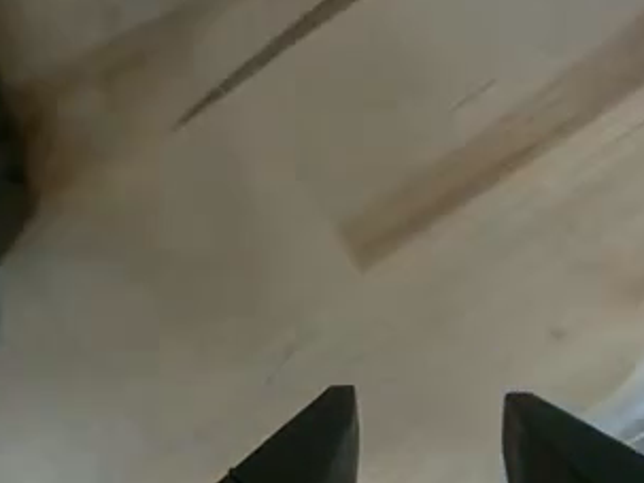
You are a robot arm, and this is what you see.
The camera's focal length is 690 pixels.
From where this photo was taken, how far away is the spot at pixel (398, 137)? As far as I can tell, the spot at pixel (398, 137) is 13.5 cm from the camera.
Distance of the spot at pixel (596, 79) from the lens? From the lens, the spot at pixel (596, 79) is about 13.1 cm away.
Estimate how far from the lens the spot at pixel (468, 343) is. The distance between the lens and the spot at pixel (468, 343) is 14.1 cm.
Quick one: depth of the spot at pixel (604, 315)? The camera is separated from the spot at pixel (604, 315) by 13.9 cm.
